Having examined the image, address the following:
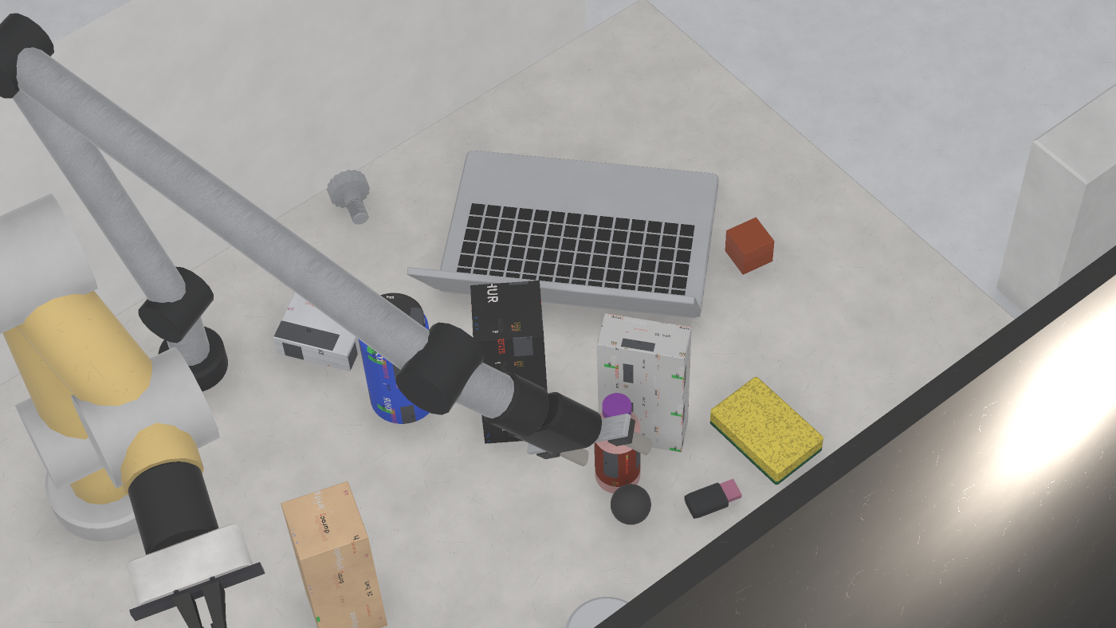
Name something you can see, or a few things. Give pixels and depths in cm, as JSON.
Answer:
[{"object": "bottle", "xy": [613, 458], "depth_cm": 209.2}, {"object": "box", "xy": [647, 374], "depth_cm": 206.8}]

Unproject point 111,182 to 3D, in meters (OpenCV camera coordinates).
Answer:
(-0.450, -0.132, 2.033)

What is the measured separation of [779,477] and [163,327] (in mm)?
674

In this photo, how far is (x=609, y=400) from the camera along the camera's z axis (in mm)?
2057

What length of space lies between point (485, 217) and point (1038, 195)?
1.110 meters

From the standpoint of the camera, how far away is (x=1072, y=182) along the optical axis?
3010mm

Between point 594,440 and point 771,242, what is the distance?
521mm

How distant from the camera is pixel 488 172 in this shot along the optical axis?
2.398 meters

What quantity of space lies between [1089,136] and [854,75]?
672mm

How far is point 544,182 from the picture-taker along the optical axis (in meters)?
2.387

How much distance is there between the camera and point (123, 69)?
7.409 ft

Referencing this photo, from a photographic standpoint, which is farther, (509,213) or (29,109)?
(509,213)

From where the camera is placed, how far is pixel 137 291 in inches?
99.60

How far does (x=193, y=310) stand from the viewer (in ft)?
7.045

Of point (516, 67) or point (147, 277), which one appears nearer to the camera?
point (147, 277)

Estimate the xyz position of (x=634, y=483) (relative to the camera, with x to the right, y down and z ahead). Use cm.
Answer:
(8.2, 18.0, 214.7)

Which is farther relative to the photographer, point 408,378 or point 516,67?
point 516,67

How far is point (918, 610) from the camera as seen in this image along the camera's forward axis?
72.91 inches
